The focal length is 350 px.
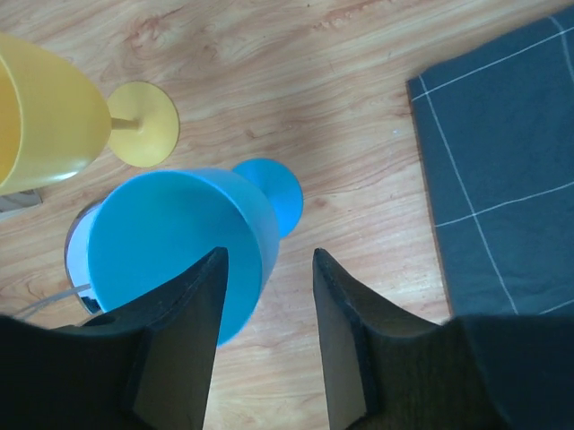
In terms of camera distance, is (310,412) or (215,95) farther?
(310,412)

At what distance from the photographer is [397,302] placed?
1.010 ft

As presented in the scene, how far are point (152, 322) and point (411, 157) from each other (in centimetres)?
25.5

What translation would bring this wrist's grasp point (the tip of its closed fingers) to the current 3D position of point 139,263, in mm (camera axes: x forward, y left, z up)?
(33, 70, -7)

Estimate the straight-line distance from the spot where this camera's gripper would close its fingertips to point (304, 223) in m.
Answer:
0.160

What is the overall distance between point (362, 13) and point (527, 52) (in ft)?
0.385

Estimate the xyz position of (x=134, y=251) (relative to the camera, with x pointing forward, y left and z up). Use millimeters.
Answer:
(181, 78, -20)

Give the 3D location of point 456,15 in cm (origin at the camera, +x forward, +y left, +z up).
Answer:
(25.5, -12.7, 14.6)

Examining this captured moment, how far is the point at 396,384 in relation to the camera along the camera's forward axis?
0.167ft

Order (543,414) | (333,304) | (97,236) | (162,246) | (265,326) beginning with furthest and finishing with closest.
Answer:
(265,326) > (162,246) > (97,236) > (333,304) > (543,414)

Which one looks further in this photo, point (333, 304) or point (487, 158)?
point (487, 158)

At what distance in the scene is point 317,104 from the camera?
285 mm

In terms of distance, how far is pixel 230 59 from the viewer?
288 millimetres

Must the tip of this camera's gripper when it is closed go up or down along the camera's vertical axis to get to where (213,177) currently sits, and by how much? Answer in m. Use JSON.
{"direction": "up", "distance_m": 0.034}

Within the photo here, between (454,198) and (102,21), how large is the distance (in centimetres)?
32.8

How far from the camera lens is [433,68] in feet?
0.821

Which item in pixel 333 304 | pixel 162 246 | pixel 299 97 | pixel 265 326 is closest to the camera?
pixel 333 304

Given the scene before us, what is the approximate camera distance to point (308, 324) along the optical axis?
0.327 m

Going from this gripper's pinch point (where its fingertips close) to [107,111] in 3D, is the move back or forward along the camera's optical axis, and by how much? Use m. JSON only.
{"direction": "forward", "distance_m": 0.068}

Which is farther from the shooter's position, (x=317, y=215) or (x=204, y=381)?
(x=317, y=215)

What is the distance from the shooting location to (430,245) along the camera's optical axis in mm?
293

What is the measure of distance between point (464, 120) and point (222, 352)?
0.298m

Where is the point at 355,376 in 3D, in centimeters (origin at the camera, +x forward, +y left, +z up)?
(6.3, -1.3, -3.0)

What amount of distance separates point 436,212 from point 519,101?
0.095 m

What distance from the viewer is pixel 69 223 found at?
1.138ft

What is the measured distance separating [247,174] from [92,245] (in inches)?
6.51

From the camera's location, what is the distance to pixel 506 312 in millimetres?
271
